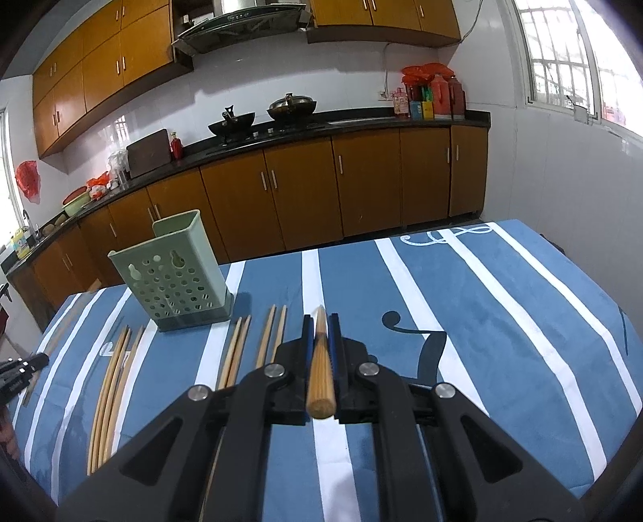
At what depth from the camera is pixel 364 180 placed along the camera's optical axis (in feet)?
4.569

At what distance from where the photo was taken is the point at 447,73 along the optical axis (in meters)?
1.279

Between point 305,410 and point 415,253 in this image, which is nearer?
point 305,410

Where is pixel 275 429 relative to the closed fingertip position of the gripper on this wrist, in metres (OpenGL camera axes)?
(-0.043, -0.116, -0.056)

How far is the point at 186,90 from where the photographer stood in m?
1.324

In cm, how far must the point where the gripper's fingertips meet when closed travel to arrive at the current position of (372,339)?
15.1

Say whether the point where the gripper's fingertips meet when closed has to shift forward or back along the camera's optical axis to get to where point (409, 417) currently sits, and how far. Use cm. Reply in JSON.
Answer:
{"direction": "back", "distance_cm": 7.8}

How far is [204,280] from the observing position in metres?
0.276

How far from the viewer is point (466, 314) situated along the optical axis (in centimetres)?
26.4

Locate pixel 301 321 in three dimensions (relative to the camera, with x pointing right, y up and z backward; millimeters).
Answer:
(-24, -73, -300)

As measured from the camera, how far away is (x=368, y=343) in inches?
10.15

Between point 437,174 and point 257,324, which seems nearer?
point 257,324

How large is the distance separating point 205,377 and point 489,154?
1992 millimetres

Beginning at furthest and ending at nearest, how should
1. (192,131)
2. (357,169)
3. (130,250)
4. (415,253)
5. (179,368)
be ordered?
(192,131) → (357,169) → (415,253) → (179,368) → (130,250)

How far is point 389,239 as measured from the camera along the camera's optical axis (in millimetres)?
434

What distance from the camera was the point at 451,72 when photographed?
1.295m

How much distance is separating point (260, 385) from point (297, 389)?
1.2 cm

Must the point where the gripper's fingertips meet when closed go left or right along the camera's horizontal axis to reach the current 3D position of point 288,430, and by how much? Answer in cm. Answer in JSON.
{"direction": "left", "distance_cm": 3.0}

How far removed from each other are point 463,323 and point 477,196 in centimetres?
174.9

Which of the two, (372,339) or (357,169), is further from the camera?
(357,169)

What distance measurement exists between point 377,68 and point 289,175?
1.216 meters

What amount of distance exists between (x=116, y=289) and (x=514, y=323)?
2.394 feet

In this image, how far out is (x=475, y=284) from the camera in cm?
30.3

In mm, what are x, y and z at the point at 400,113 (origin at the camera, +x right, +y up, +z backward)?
(624, 1151, -1599)

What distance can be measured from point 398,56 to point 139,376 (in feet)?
7.620

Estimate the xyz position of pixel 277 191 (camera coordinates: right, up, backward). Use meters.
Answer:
(-0.247, 0.398, -1.351)

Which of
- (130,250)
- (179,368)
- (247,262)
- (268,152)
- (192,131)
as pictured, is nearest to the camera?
(130,250)
